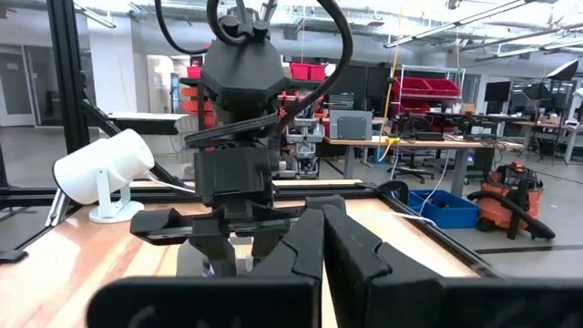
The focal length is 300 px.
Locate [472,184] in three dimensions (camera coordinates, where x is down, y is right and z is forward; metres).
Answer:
(0.220, 2.107, 3.448)

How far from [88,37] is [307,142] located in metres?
4.03

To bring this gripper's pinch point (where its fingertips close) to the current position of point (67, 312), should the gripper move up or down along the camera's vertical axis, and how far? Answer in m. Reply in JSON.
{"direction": "down", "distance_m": 0.157}

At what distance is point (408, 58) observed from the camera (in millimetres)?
4861

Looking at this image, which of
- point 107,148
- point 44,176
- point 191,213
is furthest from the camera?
point 44,176

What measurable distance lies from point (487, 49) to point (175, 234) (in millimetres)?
6056

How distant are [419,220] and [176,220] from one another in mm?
530

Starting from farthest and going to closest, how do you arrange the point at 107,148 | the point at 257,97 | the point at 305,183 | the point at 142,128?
the point at 142,128
the point at 305,183
the point at 107,148
the point at 257,97

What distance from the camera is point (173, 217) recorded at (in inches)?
9.89

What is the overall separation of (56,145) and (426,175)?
15.751 ft

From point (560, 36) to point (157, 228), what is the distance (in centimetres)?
654.6

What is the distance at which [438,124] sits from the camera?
3636mm

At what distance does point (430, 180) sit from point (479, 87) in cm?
244.4

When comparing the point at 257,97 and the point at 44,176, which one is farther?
the point at 44,176

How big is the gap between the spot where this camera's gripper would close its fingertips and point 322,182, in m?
0.77

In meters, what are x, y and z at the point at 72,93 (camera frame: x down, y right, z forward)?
(-0.152, -0.462, 0.615)

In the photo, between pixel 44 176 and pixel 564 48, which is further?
pixel 564 48

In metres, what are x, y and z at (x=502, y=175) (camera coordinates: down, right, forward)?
(0.081, 1.754, 2.454)

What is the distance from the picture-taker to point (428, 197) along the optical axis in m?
2.60

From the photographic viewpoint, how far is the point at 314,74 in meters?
2.23

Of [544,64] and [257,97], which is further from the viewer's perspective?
[544,64]

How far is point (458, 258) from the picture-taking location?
50.6cm

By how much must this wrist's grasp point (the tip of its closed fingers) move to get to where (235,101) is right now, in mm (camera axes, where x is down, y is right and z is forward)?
(-67, -54, 115)

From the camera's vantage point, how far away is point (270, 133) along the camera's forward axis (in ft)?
0.79

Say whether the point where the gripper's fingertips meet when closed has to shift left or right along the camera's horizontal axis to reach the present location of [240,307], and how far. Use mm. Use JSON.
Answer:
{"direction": "left", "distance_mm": 17}

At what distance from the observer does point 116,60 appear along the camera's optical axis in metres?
4.36

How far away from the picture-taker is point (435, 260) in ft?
1.63
